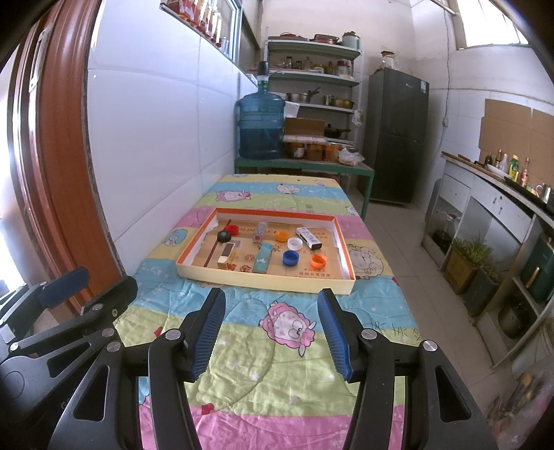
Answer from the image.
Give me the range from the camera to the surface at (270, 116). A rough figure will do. 1.05 metres.
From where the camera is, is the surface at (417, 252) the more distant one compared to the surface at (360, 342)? Yes.
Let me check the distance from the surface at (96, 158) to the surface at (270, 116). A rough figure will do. 1.02 metres.
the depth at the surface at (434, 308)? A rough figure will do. 0.89 metres.
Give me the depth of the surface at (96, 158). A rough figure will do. 0.23 metres.
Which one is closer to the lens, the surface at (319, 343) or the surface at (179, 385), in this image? The surface at (179, 385).
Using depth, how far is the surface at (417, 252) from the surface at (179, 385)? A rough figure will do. 1.71 metres.
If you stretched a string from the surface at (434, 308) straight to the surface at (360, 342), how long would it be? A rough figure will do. 1.24 metres.
